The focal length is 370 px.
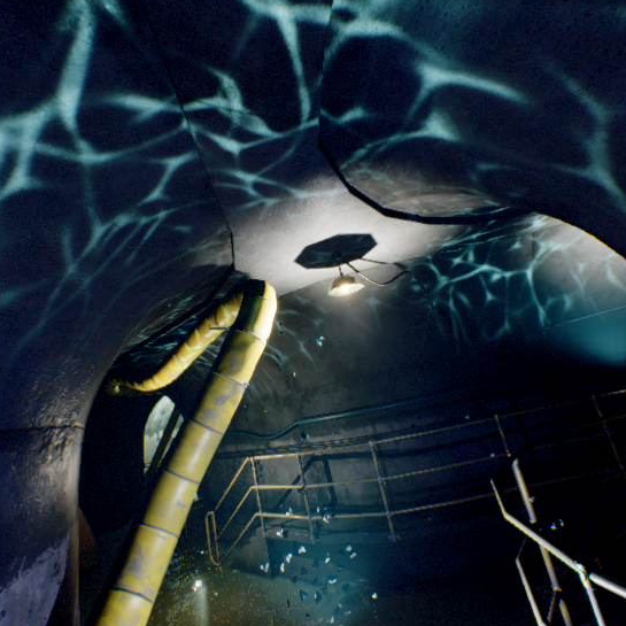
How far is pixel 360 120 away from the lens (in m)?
2.53

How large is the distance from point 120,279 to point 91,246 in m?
0.56

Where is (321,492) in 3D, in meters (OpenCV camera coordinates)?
(0.15, 3.65, 7.68)

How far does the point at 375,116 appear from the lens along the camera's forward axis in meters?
2.48

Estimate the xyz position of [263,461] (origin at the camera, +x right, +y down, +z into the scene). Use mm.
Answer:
(-1199, 3541, 8953)

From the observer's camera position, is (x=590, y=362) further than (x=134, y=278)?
Yes

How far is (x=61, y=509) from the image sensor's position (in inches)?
122

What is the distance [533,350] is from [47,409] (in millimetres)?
7383

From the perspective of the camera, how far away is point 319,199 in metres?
3.38

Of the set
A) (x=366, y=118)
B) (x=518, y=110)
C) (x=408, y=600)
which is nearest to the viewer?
(x=518, y=110)

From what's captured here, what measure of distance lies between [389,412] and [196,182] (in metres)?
5.49

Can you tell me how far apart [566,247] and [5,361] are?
7.46 metres

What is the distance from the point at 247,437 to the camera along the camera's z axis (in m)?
9.38

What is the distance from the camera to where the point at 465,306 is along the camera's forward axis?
6.79m

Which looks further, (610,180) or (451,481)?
(451,481)

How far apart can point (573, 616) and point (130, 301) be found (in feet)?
20.1

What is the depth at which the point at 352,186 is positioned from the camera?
137 inches

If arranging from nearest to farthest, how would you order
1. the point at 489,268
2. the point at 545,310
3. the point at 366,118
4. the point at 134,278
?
1. the point at 366,118
2. the point at 134,278
3. the point at 489,268
4. the point at 545,310

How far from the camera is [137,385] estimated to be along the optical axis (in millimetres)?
7807

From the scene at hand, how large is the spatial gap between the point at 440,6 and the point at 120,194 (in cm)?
223

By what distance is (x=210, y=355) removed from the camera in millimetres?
8795

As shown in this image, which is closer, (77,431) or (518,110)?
(518,110)

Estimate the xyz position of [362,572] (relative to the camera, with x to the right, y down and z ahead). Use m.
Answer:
(0.74, 3.91, 5.74)
